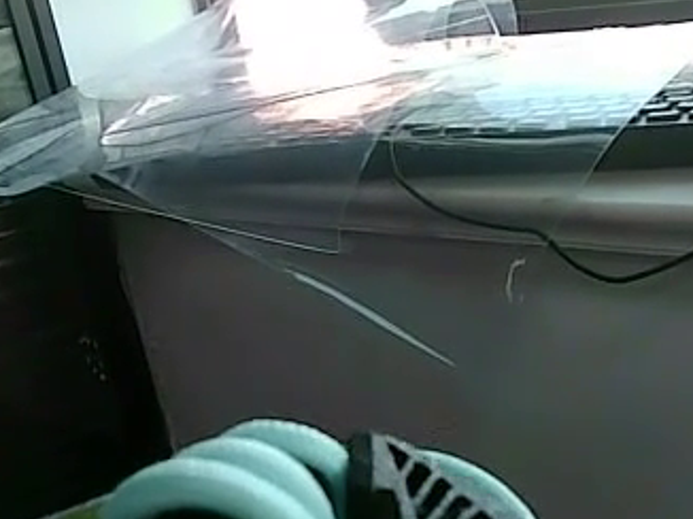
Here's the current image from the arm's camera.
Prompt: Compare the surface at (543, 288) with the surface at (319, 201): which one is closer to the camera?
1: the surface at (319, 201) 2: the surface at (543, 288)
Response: 2: the surface at (543, 288)

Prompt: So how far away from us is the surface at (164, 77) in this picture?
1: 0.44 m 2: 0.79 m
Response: 2: 0.79 m

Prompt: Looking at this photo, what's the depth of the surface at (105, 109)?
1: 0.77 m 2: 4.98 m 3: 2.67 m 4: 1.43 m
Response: 1: 0.77 m

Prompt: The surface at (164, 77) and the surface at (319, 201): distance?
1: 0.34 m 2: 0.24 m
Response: 2: 0.24 m

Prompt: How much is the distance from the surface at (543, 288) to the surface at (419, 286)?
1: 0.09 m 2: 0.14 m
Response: 1: 0.09 m

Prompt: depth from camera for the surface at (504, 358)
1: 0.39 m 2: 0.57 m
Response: 2: 0.57 m

